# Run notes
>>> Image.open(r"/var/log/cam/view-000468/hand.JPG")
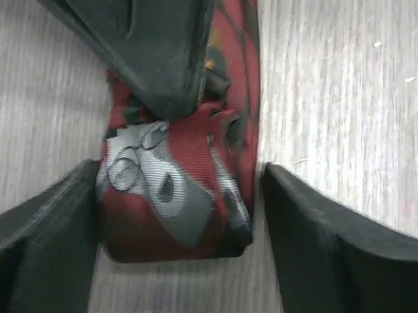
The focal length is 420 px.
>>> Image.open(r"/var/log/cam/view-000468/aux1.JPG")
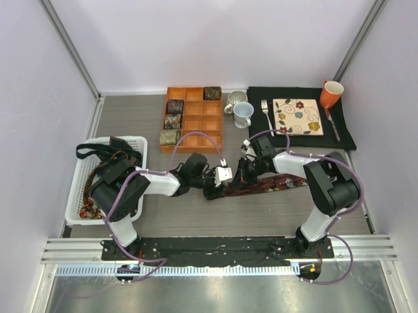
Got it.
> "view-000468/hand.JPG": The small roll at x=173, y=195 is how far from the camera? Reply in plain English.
Measured from the camera, the small roll at x=173, y=195 is 0.120 m away.
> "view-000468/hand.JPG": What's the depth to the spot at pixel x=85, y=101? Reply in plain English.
The estimated depth of the spot at pixel x=85, y=101 from the camera is 0.154 m.
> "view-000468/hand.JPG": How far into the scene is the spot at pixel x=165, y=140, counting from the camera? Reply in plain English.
The distance from the camera to the spot at pixel x=165, y=140 is 0.125 m.
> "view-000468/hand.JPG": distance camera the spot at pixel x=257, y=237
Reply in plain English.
Along the camera's viewing axis, the spot at pixel x=257, y=237 is 0.155 m out.
